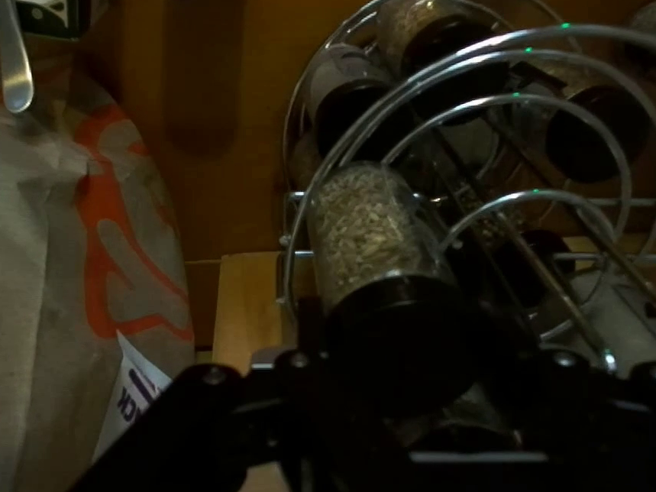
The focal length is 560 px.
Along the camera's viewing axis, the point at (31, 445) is 13.2 cm out.
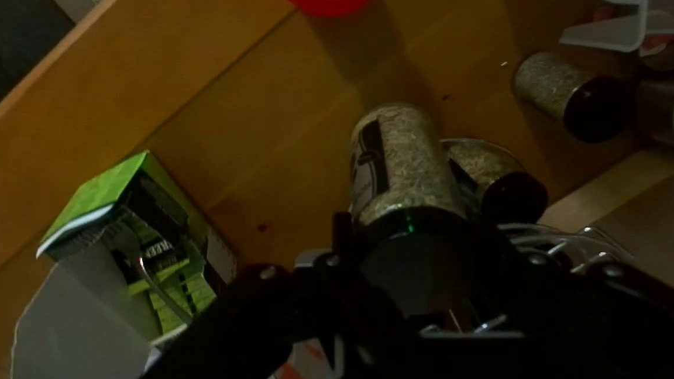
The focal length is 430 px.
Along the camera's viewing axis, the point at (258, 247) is 41.3 cm out.
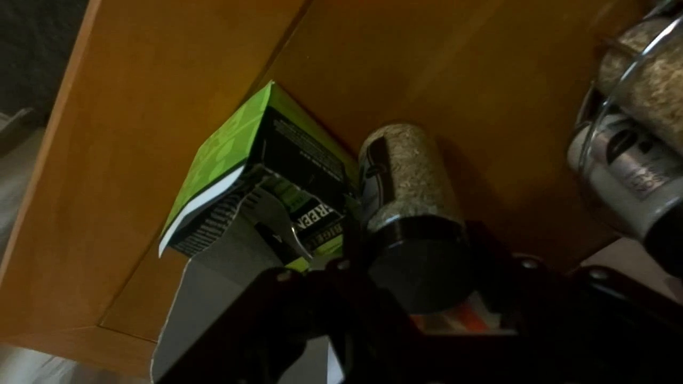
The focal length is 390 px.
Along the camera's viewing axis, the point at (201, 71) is 21.6 cm out.
